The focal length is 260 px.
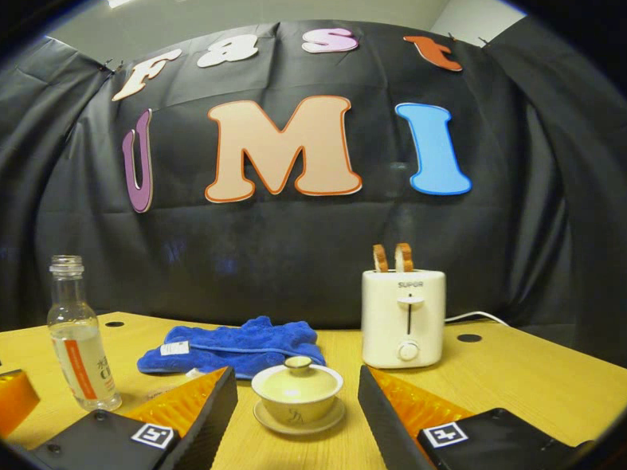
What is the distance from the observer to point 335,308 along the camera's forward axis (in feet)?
1.94

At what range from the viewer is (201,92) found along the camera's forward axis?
2.061 feet

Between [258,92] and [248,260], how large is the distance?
54.4 centimetres

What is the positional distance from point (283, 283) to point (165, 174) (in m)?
0.47

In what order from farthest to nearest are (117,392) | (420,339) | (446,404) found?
(420,339), (117,392), (446,404)

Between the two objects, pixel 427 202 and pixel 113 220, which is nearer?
pixel 427 202

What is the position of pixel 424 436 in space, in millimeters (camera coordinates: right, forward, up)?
(42, 57, -80)

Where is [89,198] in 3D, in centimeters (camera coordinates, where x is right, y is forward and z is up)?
(-80.0, 64.6, 18.0)

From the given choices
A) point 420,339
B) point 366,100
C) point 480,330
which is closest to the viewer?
point 420,339

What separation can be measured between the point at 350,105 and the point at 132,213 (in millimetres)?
709

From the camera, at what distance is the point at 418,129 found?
58.2 centimetres

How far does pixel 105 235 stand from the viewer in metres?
0.63

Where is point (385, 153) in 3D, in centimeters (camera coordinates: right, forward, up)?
(17.7, 58.5, 23.2)

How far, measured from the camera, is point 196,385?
0.10 m

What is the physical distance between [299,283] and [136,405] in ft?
1.51

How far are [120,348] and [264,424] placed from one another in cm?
39.6

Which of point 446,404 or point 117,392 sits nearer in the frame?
point 446,404

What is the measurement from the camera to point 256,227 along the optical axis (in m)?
0.60

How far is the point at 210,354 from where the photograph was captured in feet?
1.10

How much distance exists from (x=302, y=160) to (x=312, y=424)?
1.895 feet

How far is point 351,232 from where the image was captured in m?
0.58

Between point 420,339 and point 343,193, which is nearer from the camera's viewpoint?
point 420,339

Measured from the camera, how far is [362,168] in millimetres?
585
